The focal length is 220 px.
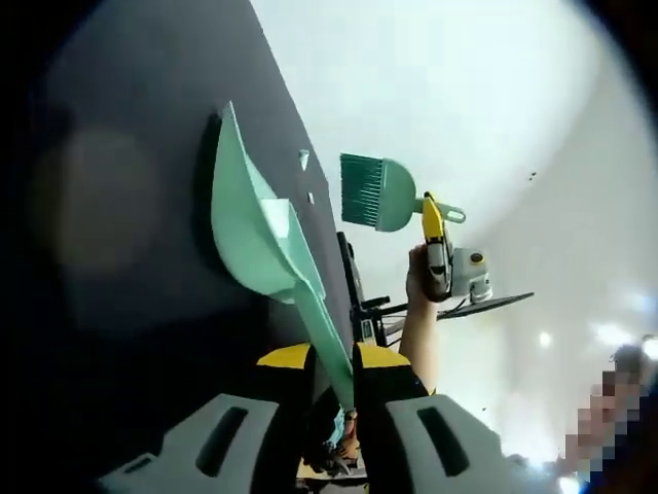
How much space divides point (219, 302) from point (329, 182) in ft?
2.98

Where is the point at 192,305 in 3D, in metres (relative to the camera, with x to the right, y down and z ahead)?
(-0.062, 0.025, 0.079)

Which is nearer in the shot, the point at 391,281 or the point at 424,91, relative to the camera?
the point at 424,91

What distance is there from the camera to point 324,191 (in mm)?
759

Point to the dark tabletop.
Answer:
[134,154]

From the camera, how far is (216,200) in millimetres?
89

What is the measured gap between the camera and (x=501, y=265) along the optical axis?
1969 mm

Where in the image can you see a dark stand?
(360, 298)

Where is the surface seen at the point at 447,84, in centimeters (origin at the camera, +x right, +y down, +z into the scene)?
(38.8, -55.1, 50.6)

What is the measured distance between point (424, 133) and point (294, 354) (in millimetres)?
898

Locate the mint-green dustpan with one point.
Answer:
(252,226)

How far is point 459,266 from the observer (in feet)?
1.00

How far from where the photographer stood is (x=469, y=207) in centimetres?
142.5

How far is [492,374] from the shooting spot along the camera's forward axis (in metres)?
1.74

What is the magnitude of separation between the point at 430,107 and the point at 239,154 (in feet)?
2.61

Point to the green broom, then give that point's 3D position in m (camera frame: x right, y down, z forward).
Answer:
(375, 192), at (0.061, -0.078, 0.300)

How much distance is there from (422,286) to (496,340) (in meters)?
2.54

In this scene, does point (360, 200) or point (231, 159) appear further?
point (360, 200)

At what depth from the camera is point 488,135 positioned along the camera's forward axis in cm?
72.9

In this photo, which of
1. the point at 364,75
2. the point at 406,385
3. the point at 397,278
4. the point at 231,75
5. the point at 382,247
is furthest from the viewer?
the point at 397,278

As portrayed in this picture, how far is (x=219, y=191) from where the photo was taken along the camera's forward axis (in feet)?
0.29
